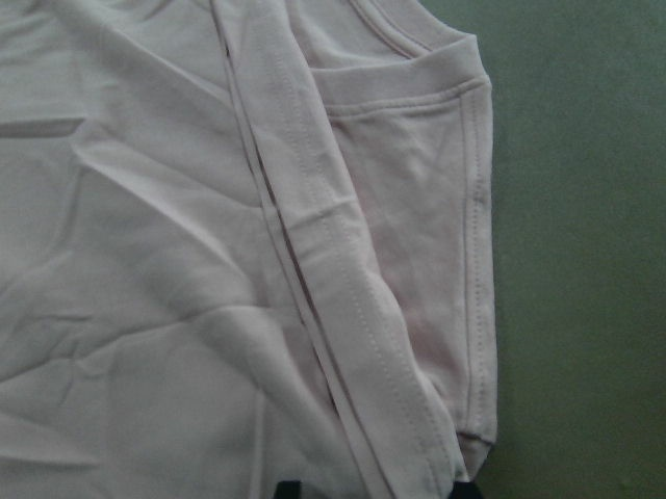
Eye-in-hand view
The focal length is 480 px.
Operator: Relative to the camera, is the spot at (461, 100) farther off than the spot at (514, 411)?
[A] No
[B] Yes
Robot: [B]
Operator: I'm trying to figure out if the spot at (563, 177) or the spot at (454, 466) is closer to the camera. Which?
[A] the spot at (454, 466)
[B] the spot at (563, 177)
Robot: [A]
Operator: camera to the spot at (374, 34) distance pls
[A] 12 cm
[B] 20 cm
Robot: [B]
Operator: What distance separates the spot at (514, 411) from the spot at (563, 177)?
[A] 3 cm
[B] 5 cm
[C] 16 cm
[D] 9 cm
Robot: [D]
